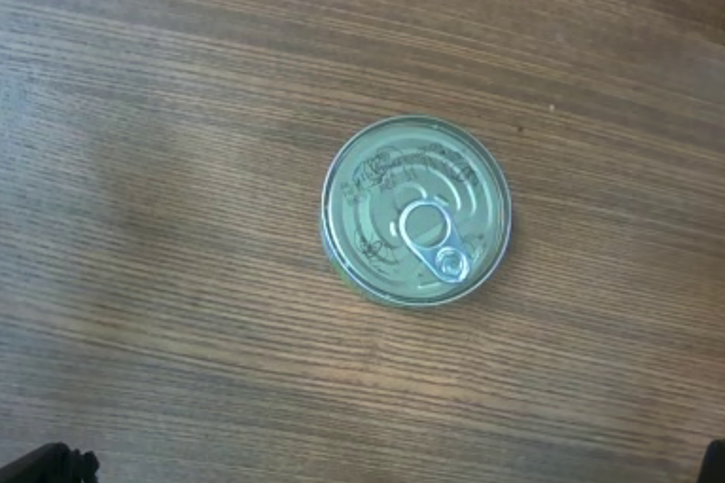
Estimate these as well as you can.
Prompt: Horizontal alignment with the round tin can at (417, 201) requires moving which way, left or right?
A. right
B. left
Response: A. right

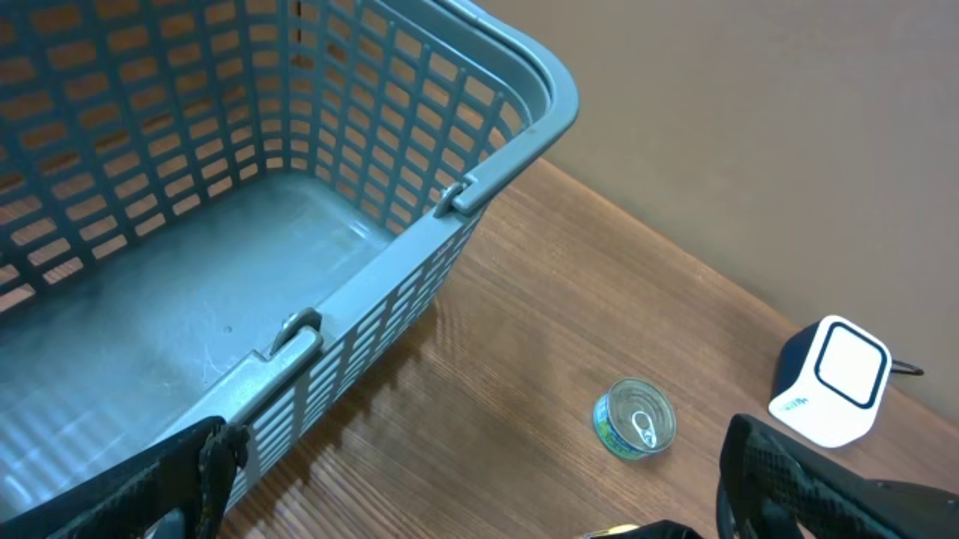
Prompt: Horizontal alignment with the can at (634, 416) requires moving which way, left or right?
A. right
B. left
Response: A. right

